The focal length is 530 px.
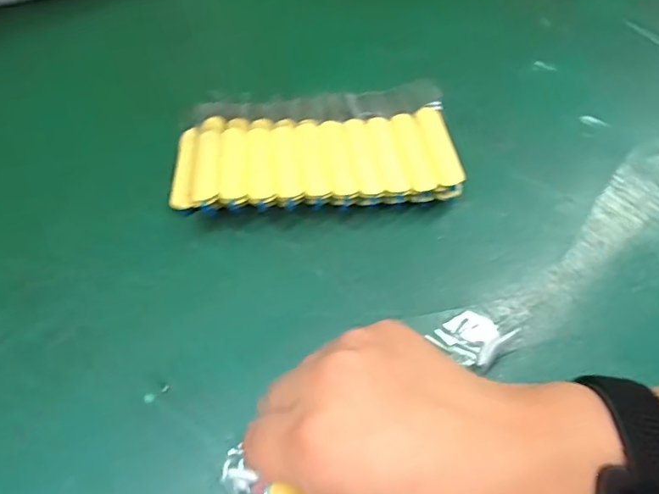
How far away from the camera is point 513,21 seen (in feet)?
1.41

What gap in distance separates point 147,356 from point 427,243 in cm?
16.3

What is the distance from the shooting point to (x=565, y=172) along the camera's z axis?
13.31 inches

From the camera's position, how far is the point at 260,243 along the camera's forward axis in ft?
0.97

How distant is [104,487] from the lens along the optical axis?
0.750ft

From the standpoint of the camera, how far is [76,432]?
239 millimetres

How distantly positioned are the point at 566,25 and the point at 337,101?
0.716 feet

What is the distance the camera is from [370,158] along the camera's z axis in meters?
0.31

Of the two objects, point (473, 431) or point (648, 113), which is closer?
point (473, 431)

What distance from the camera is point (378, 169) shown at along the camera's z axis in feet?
1.00

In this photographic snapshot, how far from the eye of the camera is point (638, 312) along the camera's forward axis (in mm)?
288

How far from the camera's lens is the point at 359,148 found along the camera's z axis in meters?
0.31

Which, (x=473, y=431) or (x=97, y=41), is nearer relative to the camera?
(x=473, y=431)

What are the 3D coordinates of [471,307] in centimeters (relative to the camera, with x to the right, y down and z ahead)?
(7.6, 3.2, 28.4)

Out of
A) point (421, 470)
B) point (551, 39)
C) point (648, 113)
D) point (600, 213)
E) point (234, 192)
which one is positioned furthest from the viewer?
point (551, 39)

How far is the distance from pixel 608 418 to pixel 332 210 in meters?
0.18

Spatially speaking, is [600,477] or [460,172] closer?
[600,477]

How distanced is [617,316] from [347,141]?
17.8cm

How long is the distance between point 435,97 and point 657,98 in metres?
0.17

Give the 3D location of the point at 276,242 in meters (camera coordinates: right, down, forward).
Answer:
(-0.030, -0.002, 0.296)

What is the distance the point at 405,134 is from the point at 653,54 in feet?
0.76

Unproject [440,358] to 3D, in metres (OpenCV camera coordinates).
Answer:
(0.039, 0.040, 0.189)

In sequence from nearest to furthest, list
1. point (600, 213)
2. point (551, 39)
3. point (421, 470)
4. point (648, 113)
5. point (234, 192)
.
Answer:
point (421, 470), point (234, 192), point (600, 213), point (648, 113), point (551, 39)
